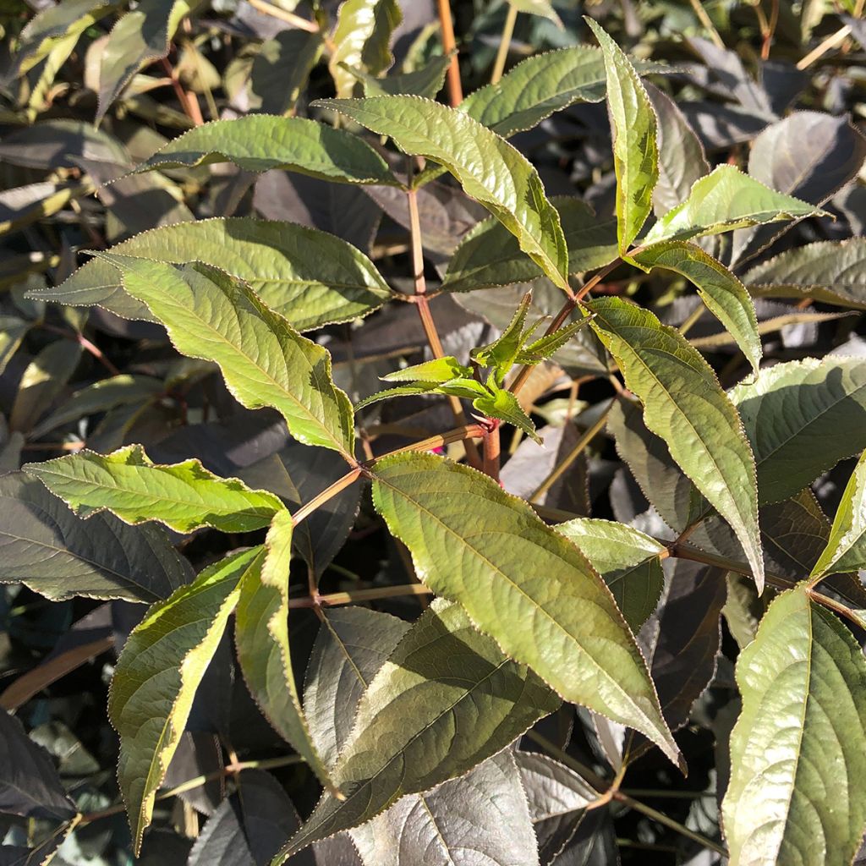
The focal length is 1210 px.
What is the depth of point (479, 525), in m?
0.289
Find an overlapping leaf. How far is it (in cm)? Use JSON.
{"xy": [513, 592], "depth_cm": 27.8}
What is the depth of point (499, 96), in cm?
38.7
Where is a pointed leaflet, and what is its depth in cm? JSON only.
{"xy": [249, 256], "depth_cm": 36.6}
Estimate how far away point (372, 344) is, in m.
0.454
